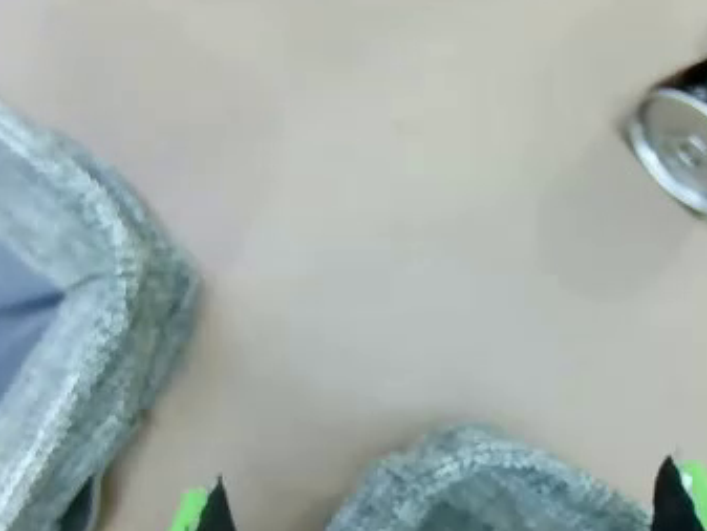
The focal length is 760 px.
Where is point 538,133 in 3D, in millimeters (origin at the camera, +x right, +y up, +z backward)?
(65, 47, -263)

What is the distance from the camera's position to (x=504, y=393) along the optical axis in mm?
248

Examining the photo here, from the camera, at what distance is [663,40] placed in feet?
0.894

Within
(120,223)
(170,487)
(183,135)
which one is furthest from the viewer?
(183,135)

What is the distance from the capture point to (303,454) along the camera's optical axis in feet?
0.792

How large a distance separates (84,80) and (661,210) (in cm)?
21.2

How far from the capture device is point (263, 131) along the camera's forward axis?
258 mm

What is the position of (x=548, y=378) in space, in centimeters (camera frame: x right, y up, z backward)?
(6.5, -3.8, -25.0)

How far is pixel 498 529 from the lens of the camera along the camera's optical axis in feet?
0.736

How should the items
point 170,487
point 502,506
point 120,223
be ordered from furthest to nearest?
point 170,487 > point 502,506 > point 120,223

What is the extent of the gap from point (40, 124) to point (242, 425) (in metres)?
0.126

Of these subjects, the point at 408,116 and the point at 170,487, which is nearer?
the point at 170,487

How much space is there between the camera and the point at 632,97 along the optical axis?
0.268 m

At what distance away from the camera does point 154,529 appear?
0.234 metres

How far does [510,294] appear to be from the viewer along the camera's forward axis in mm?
254

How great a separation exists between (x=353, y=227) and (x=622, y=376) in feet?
0.345

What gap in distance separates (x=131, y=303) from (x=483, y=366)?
0.410ft

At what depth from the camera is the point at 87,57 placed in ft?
0.853

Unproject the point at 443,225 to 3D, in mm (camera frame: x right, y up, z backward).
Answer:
(30, 13, -256)

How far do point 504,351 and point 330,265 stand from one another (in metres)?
0.064

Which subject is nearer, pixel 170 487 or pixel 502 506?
pixel 502 506

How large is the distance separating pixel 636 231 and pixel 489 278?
0.057 metres

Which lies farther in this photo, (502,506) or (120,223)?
(502,506)
